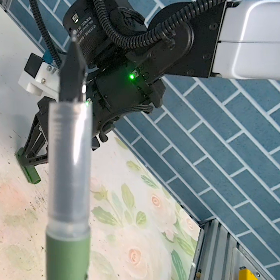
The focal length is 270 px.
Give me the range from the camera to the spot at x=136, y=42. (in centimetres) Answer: Close to 26.4 centimeters.
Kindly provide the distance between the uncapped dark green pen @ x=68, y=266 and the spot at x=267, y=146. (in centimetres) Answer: Roughly 58.6 centimeters in a straight line.
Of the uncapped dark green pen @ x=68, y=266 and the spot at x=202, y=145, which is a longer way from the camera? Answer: The spot at x=202, y=145 sits farther back.
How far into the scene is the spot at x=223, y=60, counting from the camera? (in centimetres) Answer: About 26.2 centimeters.
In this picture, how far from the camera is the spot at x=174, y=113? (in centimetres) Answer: The spot at x=174, y=113 sits about 62.2 centimeters away.
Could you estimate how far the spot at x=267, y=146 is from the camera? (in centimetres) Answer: It's about 59.6 centimeters away.
